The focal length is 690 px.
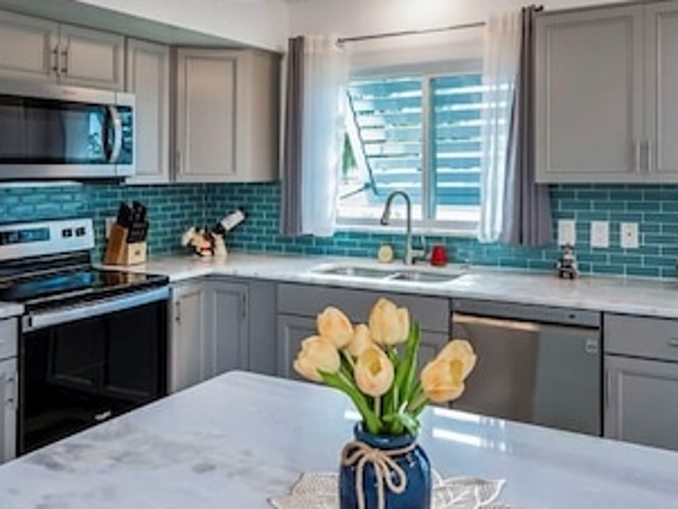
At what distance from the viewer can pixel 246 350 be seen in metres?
3.56

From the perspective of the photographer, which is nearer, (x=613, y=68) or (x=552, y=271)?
(x=613, y=68)

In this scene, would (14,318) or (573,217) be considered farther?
(573,217)

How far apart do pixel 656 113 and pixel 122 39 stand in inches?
98.9

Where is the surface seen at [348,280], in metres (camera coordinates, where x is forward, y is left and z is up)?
(3.23, -0.05, -0.11)

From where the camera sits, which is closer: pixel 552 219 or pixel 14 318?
pixel 14 318

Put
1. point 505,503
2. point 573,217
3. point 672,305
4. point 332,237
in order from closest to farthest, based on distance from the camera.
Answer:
point 505,503
point 672,305
point 573,217
point 332,237

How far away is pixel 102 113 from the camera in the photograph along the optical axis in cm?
310

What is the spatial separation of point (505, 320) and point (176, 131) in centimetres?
198

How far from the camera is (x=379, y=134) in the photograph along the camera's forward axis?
394cm

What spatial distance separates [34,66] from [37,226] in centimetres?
80

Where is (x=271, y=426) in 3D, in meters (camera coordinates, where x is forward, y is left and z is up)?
(1.51, 0.14, -0.36)

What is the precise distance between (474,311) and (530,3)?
1.53 meters

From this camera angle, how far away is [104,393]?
302 centimetres

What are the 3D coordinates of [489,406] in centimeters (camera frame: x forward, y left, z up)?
(291, -63, -62)

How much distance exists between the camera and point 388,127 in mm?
3902

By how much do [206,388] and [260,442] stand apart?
40cm

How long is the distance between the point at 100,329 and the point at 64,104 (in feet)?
3.19

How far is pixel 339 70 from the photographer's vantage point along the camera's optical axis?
12.4 feet

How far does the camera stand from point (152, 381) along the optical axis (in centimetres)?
325

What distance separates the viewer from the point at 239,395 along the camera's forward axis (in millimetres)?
1721

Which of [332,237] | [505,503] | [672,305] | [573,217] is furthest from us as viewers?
[332,237]

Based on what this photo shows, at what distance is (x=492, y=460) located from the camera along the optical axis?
1.33m
